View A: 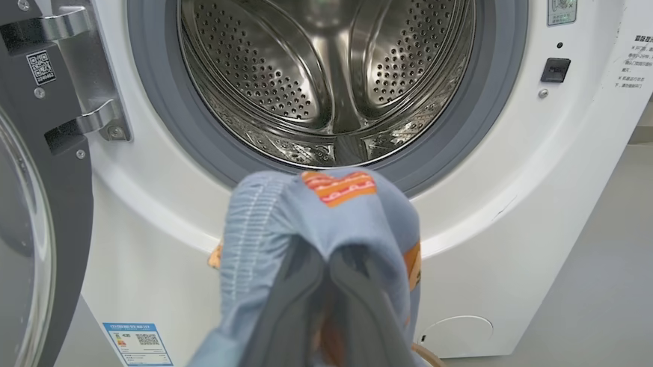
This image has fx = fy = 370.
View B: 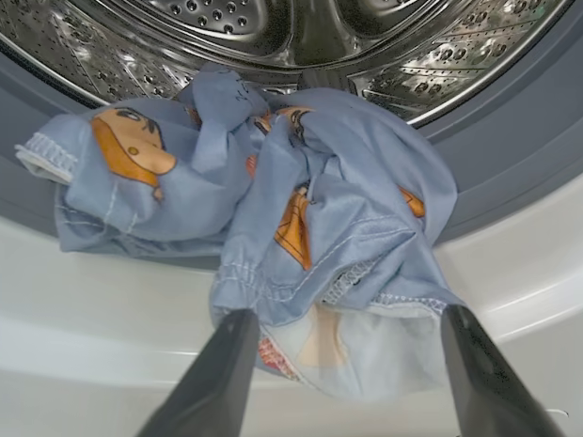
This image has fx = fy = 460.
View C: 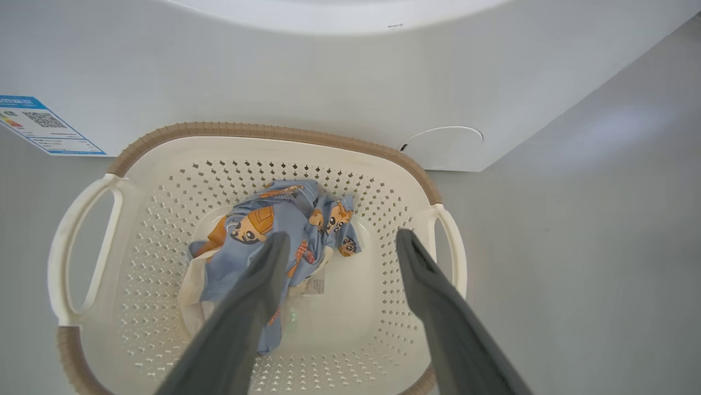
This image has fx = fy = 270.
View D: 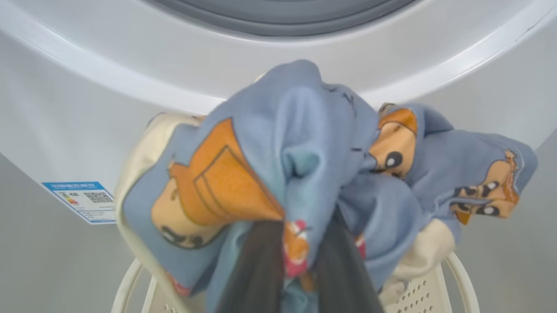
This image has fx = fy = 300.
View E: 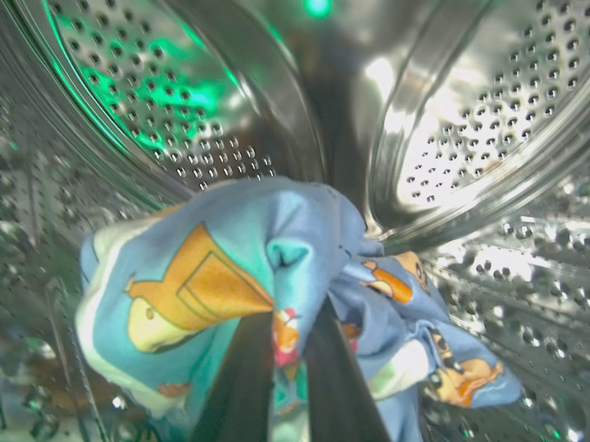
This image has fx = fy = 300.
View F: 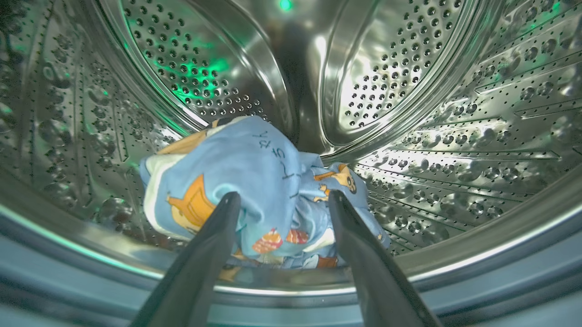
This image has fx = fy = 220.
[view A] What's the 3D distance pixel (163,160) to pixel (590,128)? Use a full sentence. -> The distance separating pixel (163,160) and pixel (590,128) is roughly 396 millimeters.
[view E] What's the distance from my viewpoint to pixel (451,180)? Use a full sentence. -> Along the camera's viewing axis, pixel (451,180) is 306 millimeters out.
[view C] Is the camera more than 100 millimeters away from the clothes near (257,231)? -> Yes
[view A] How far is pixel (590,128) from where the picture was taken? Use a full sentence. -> From the lens, pixel (590,128) is about 323 millimeters away.
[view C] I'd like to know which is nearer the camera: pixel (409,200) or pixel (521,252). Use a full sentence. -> From the camera's viewpoint, the closer of pixel (409,200) and pixel (521,252) is pixel (409,200).
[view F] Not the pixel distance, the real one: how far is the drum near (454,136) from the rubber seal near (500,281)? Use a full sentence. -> From the drum near (454,136) to the rubber seal near (500,281) it is 208 millimeters.
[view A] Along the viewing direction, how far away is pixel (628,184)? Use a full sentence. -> Pixel (628,184) appears at a camera distance of 948 millimeters.
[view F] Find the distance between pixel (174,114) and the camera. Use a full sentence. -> Looking through the camera, pixel (174,114) is about 314 millimeters away.
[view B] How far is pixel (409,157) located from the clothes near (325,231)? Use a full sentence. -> Measured point to point, pixel (409,157) and the clothes near (325,231) are 52 millimeters apart.
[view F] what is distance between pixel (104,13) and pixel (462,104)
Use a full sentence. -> The segment joining pixel (104,13) and pixel (462,104) has a length of 454 millimeters.
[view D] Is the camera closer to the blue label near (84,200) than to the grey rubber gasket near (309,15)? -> No
